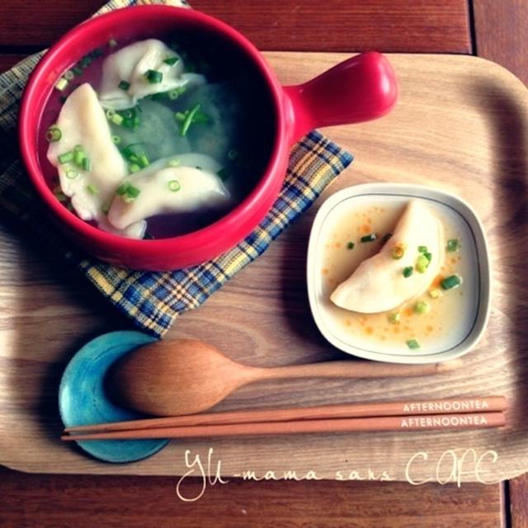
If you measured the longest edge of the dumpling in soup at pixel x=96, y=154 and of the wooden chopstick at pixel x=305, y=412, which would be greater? The wooden chopstick.
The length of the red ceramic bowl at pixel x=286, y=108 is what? 17.8 cm.
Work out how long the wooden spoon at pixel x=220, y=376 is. 17.9 cm.
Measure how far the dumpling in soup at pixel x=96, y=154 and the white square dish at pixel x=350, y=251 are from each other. 15.0 cm.
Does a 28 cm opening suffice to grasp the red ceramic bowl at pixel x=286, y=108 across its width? Yes.
